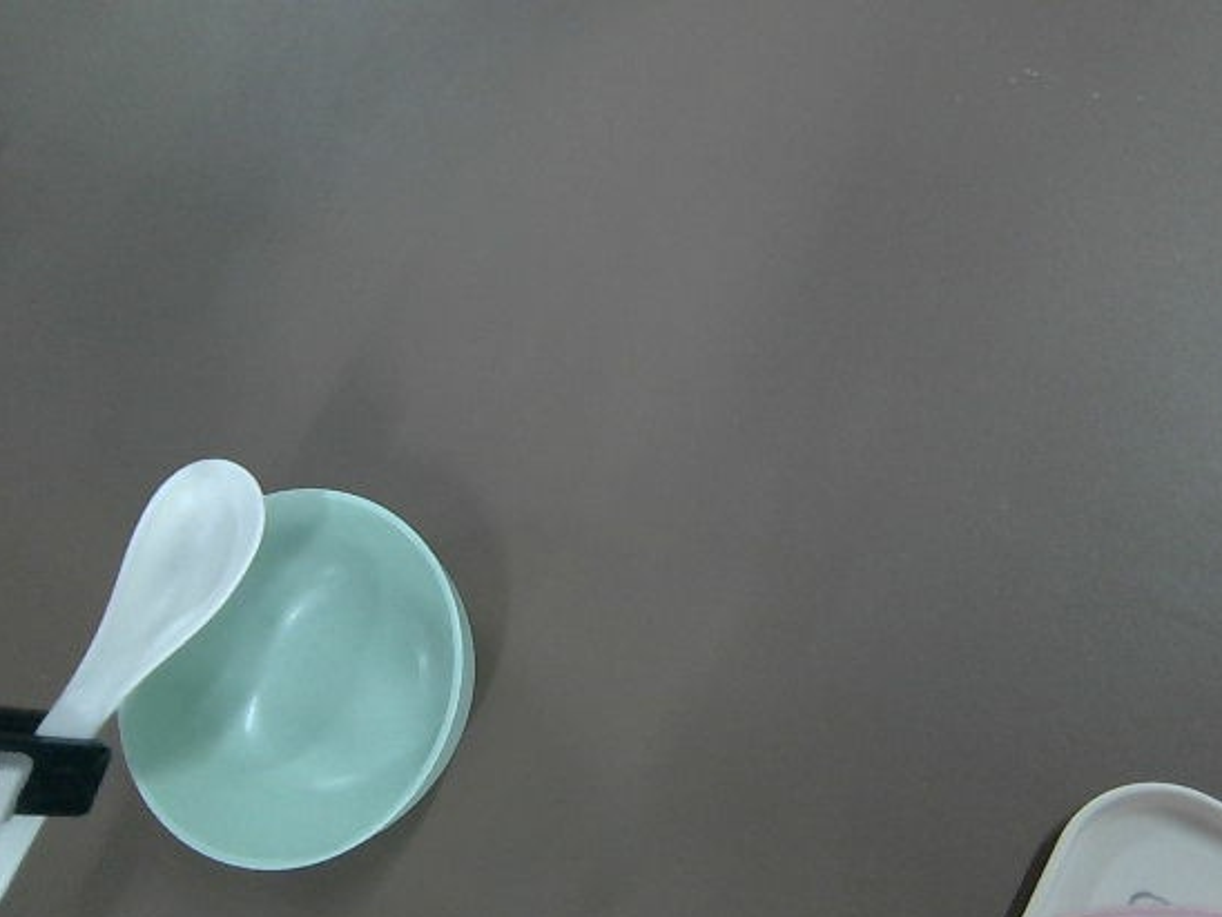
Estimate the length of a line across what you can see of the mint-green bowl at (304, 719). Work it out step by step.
Real size ≈ 12.9 cm
Opposite edges: (203, 852), (420, 538)
Size in the image = √((420 − 203)² + (852 − 538)²) = 382 px
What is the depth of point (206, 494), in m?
0.339
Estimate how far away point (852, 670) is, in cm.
38.0
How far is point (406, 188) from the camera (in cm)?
47.6
